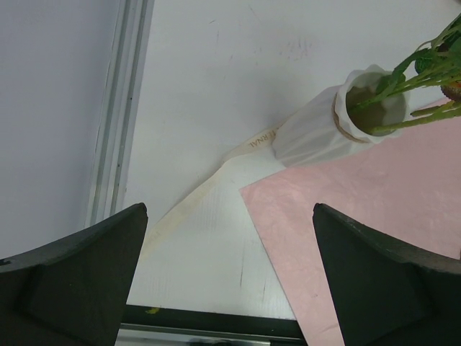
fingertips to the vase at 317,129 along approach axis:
0.15 metres
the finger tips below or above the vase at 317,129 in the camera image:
below
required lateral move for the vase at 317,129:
right
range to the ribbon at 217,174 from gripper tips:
0.32 metres
